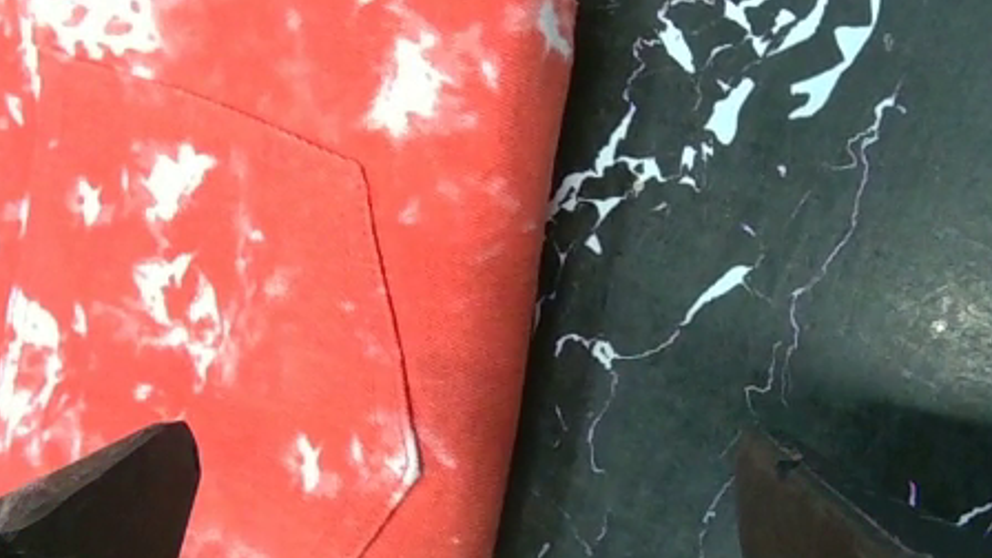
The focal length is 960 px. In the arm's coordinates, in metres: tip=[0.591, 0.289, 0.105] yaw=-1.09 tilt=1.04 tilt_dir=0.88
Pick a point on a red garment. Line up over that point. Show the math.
Red garment: pixel (182, 178)
Where the gripper would land: (662, 424)
Error right in the picture ≈ -0.122 m
Error up in the picture ≈ 0.064 m
Picture right, in the arm's axes = (cos(yaw), sin(yaw)) = (cos(-1.09), sin(-1.09)) = (0.462, -0.887)
Picture up, in the arm's axes = (-sin(yaw), cos(yaw)) = (0.887, 0.462)
Move = error right * picture right + error up * picture up = -0.122 * (0.462, -0.887) + 0.064 * (0.887, 0.462) = (0.000, 0.138) m
Target = tip + move = (0.591, 0.289) + (0.000, 0.138) = (0.591, 0.427) m
Length of the move = sqrt(0.000^2 + 0.138^2) = 0.138 m
Lined up before moving (within 0.02 m)? 0.138 >= 0.02, so no
